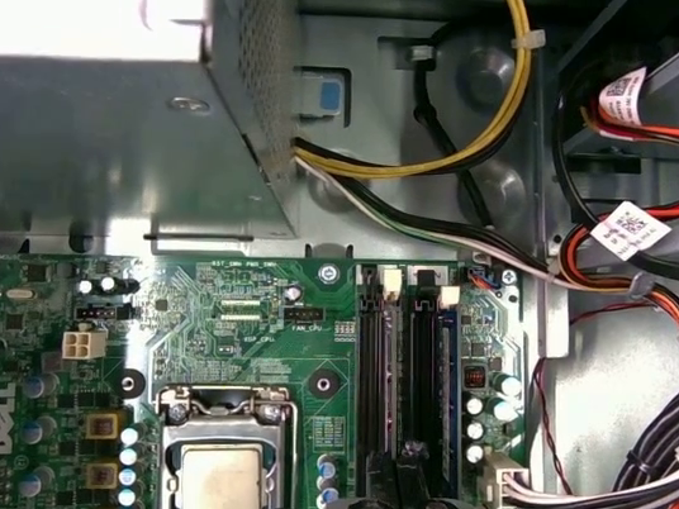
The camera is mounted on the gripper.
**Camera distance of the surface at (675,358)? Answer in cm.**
21

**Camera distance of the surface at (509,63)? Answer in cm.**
22

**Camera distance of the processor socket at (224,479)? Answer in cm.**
19

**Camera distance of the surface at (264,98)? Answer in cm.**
11

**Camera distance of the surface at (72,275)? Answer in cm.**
20

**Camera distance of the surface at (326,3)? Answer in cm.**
22

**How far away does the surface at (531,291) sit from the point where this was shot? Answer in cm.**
21

